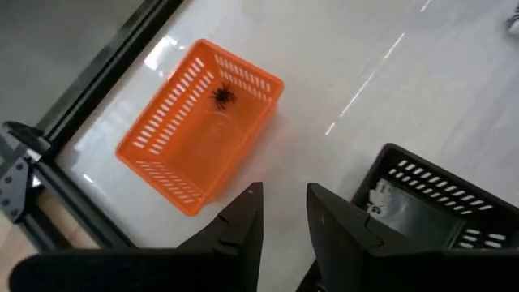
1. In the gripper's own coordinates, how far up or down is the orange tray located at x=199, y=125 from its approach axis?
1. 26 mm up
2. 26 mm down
2
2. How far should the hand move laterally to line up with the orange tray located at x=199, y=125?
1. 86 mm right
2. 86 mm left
2
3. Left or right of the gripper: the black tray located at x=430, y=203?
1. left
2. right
2
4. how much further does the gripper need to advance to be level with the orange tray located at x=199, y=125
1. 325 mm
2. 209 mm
2
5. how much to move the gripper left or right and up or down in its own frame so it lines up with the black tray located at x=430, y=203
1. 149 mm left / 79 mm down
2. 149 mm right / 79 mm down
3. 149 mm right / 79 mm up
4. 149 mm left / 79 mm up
2
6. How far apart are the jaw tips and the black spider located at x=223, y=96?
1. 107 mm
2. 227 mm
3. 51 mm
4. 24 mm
2
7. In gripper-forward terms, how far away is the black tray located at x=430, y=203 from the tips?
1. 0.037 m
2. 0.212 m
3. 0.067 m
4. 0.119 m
4
